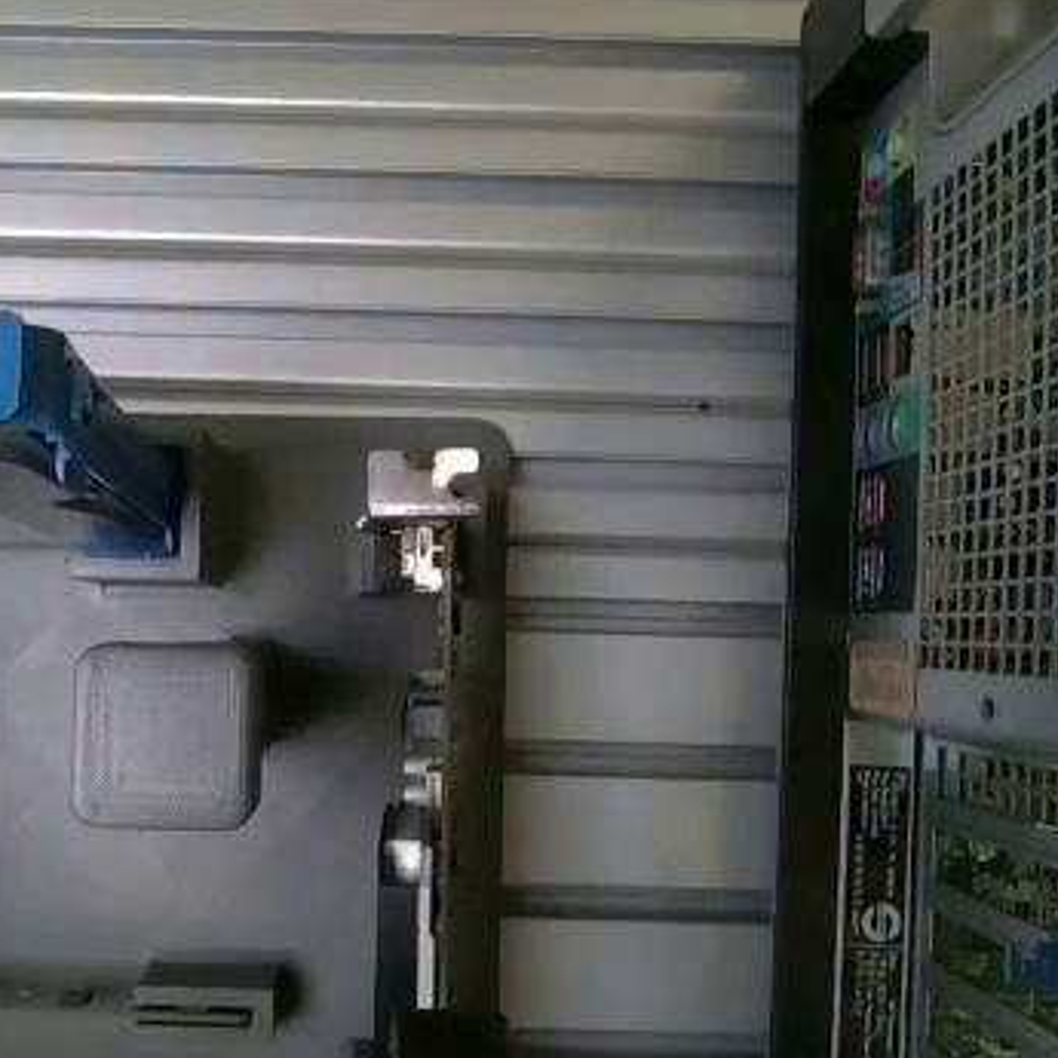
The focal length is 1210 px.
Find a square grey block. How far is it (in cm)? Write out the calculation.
Position in the image: (164, 709)
Endpoints: (75, 737), (259, 737)
Apparent size = 259 − 75 = 184 px
Actual size ≈ 2.9 cm
Distance from the camera = focal length × actual size / apparent size = 1210 × 2.9 / 184 = 19.1 cm
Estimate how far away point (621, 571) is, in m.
0.34
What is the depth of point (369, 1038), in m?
0.33
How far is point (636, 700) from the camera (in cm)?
33.5
